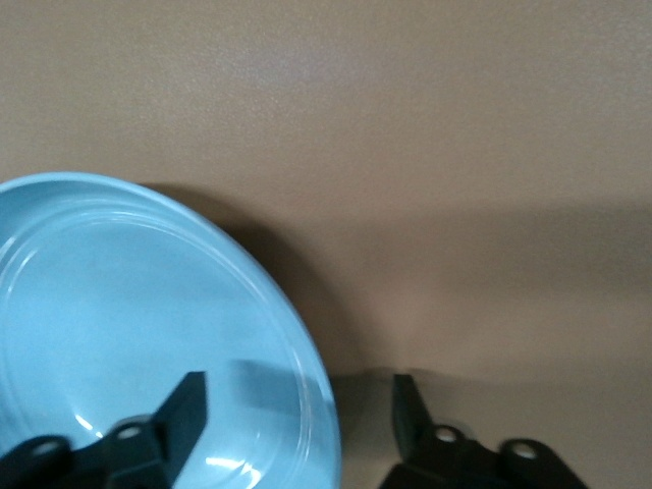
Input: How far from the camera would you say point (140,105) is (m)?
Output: 0.154 m
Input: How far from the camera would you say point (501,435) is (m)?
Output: 0.151 m
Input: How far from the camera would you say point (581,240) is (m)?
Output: 0.129 m
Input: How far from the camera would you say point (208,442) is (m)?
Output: 0.179 m
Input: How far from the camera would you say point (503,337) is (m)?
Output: 0.142 m
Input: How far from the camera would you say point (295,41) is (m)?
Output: 0.135 m
